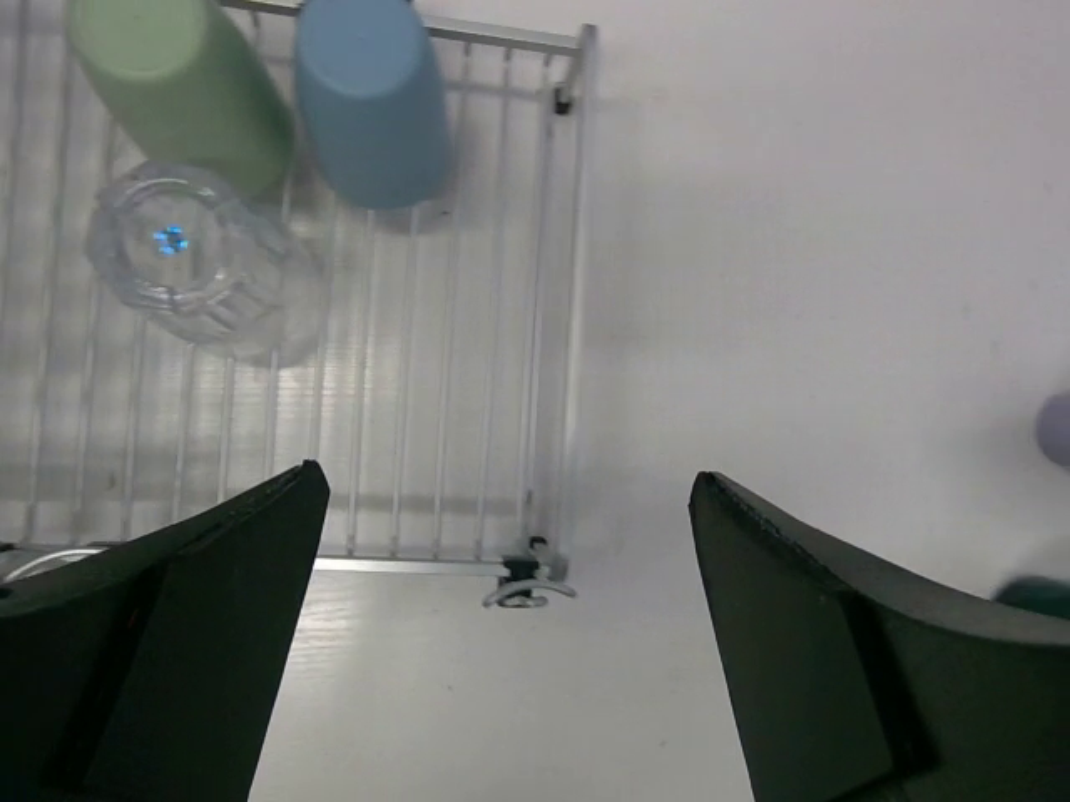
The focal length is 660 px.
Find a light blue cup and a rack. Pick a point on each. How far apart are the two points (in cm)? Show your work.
Light blue cup: at (370, 79), depth: about 26.8 cm
Rack: at (432, 396), depth: about 41.8 cm
Difference in the image plane: about 12.9 cm
Depth difference = 41.8 - 26.8 = 15.0 cm
Straight-line distance = sqrt(difference in the image plane^2 + depth difference^2) = sqrt(12.9^2 + 15.0^2) = 19.8 cm
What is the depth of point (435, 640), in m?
0.415
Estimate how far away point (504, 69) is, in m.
0.428
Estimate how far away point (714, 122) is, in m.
0.454
